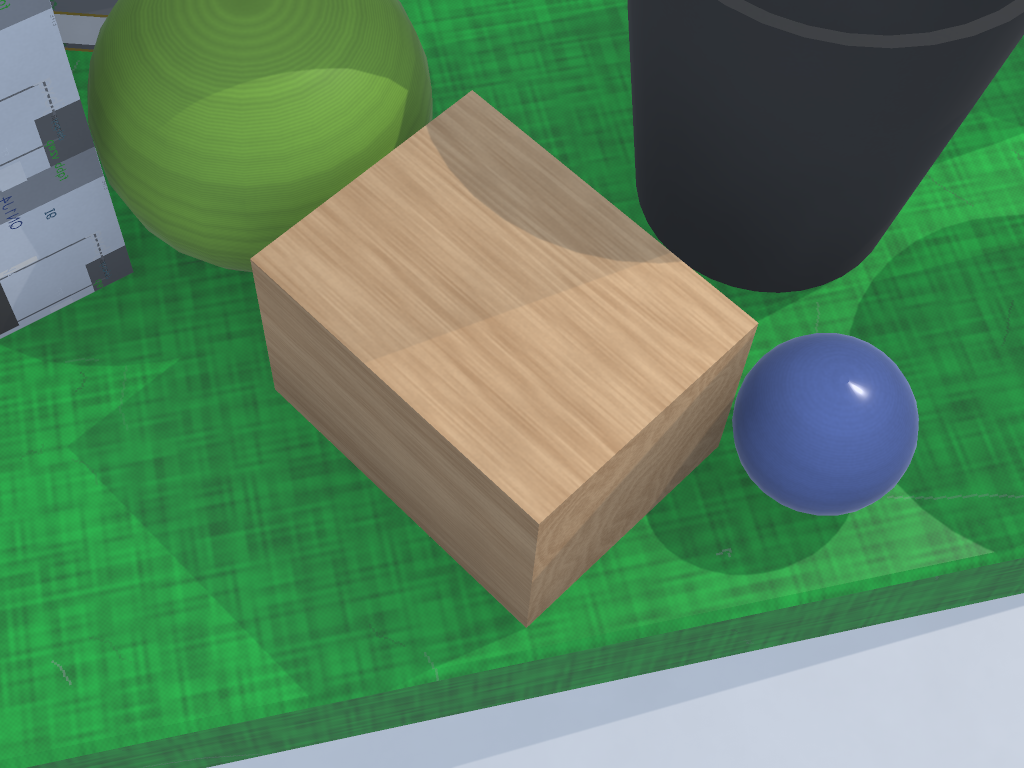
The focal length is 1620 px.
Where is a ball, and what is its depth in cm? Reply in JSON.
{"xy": [825, 424], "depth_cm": 33.4}
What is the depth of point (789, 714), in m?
1.238
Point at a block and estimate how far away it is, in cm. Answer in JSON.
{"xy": [500, 351], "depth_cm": 31.9}
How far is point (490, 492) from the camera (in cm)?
31.0
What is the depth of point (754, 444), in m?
0.343
